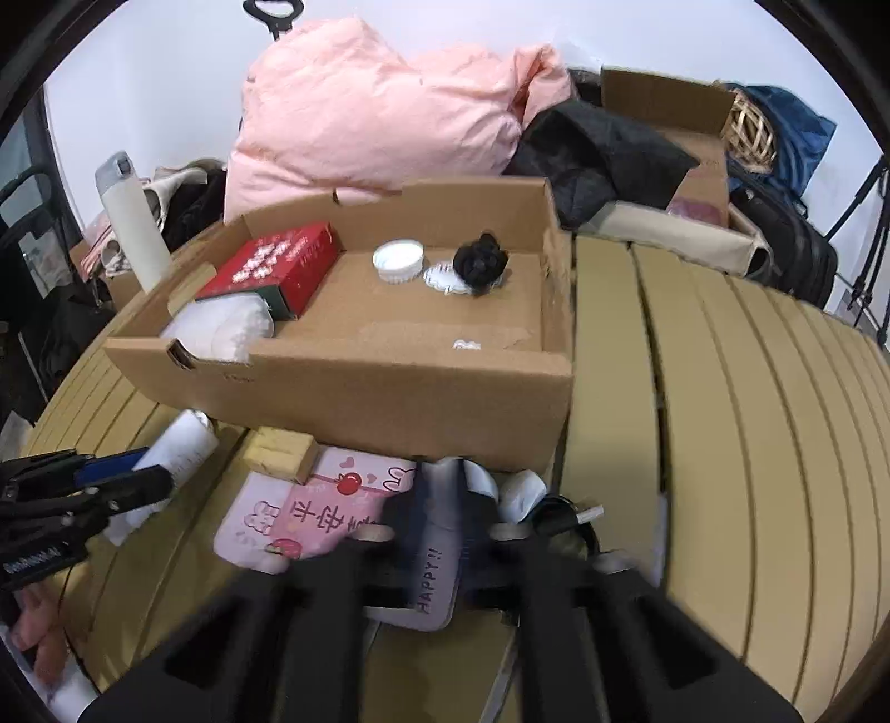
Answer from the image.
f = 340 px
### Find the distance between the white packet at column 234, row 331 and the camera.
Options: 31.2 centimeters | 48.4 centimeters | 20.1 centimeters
20.1 centimeters

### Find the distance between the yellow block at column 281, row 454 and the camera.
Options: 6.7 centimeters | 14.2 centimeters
14.2 centimeters

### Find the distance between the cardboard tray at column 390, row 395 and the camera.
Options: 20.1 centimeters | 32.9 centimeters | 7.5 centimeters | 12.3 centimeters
12.3 centimeters

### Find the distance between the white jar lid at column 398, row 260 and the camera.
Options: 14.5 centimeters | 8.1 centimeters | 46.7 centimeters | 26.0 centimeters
26.0 centimeters

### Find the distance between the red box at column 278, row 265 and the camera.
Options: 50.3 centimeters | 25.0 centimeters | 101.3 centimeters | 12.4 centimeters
25.0 centimeters

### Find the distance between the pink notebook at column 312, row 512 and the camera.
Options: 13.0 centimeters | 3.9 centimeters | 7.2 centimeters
13.0 centimeters

